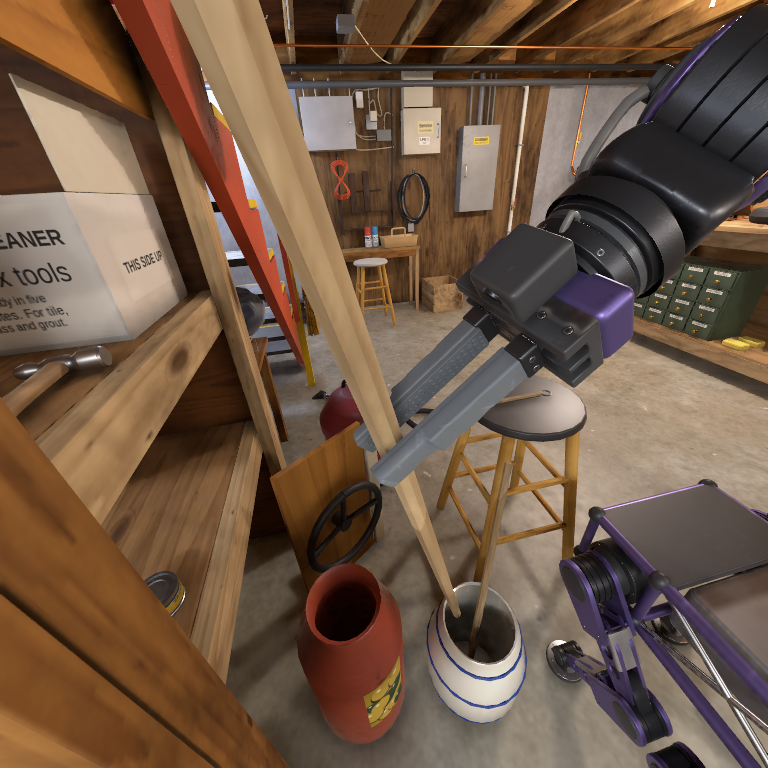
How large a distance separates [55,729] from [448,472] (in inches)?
44.00

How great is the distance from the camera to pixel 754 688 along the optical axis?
46.2cm

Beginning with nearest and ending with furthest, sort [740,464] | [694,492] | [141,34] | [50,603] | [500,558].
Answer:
1. [50,603]
2. [141,34]
3. [694,492]
4. [500,558]
5. [740,464]

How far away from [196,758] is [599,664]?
0.846 metres

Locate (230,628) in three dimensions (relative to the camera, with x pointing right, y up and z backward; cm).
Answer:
(-27.7, -44.2, -58.3)

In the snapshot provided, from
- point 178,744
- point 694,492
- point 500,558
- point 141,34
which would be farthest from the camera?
point 500,558

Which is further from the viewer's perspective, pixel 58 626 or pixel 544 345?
pixel 58 626

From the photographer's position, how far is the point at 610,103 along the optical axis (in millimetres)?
3333

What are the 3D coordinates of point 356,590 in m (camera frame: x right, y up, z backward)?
(-0.073, -0.545, -0.851)

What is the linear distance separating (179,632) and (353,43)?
320.7 centimetres

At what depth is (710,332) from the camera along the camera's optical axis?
2096 millimetres

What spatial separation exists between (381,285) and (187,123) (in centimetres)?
280.4

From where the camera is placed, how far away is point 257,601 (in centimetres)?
108.4

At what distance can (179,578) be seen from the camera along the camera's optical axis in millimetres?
600

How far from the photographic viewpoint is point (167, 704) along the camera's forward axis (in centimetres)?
31.6

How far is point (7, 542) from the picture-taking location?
195 millimetres

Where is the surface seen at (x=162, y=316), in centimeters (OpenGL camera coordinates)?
(-43.9, 13.4, -63.9)

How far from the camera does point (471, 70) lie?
267.6cm

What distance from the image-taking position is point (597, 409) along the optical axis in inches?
74.24

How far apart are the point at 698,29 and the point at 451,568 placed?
14.546ft

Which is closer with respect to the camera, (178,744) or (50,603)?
(50,603)

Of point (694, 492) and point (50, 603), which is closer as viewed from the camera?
point (50, 603)

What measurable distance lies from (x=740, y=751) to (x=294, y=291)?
212.8 centimetres
